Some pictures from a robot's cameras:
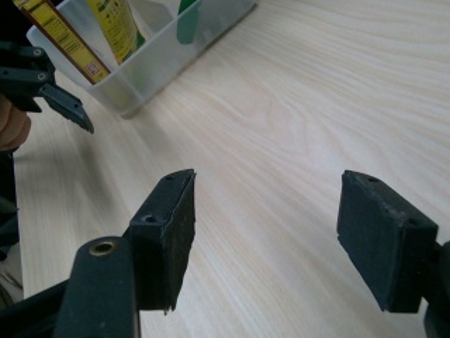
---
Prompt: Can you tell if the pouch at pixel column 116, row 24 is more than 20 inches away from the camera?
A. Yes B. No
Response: B

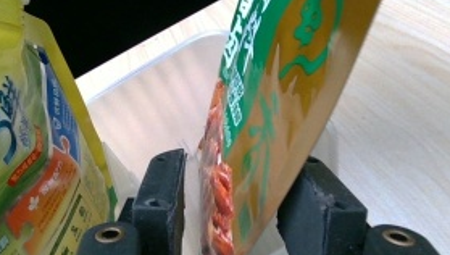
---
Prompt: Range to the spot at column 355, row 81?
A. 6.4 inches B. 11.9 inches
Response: B

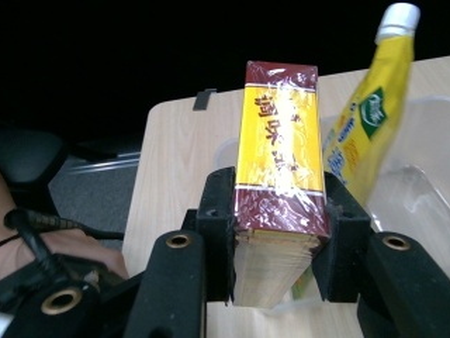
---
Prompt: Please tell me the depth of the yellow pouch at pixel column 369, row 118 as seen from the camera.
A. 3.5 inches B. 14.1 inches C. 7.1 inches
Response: C

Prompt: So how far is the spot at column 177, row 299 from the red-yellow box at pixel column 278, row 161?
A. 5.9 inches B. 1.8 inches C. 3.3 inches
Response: B

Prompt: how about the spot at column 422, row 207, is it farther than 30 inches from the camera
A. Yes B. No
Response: B

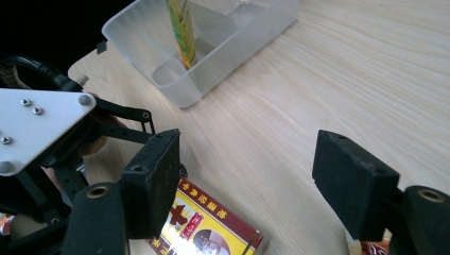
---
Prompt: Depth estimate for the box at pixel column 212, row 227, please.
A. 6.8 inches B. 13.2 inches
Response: A

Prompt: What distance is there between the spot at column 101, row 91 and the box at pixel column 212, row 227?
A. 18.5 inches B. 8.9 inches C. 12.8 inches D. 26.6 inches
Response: C

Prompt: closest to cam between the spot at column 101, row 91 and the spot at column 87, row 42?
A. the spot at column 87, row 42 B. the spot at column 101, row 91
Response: B

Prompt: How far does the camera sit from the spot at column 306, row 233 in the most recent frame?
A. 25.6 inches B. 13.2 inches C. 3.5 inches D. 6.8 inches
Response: D

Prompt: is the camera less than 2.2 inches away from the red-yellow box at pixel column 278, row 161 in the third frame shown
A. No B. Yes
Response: A

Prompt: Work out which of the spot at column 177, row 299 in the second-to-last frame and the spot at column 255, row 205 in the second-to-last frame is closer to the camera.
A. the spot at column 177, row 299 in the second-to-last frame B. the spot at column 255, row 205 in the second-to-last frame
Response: A

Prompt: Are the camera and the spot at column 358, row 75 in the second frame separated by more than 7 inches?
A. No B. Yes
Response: B

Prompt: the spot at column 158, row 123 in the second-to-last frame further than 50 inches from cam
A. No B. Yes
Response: A

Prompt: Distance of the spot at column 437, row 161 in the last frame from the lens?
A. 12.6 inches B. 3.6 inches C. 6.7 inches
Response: C

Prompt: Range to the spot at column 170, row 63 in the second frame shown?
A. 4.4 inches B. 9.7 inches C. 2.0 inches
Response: B

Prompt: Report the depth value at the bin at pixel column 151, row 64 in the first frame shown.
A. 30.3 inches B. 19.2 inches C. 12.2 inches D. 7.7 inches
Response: C

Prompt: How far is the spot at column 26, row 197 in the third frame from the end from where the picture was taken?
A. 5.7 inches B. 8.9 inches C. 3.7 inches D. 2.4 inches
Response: A

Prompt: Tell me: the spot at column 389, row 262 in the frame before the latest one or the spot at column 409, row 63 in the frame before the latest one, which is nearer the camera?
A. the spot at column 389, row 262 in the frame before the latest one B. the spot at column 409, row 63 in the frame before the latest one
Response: A

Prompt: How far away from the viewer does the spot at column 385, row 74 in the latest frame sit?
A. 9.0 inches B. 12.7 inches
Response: A

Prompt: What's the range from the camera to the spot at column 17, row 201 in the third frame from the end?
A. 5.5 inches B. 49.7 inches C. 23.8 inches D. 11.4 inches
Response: A

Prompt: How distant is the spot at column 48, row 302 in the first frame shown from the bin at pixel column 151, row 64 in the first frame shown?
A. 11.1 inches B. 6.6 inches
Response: A

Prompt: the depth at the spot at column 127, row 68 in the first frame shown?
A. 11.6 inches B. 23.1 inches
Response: A

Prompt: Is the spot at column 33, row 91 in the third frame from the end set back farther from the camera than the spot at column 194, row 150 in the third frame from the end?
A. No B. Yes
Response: A

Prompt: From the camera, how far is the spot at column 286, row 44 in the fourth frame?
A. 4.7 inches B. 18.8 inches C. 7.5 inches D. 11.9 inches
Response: D

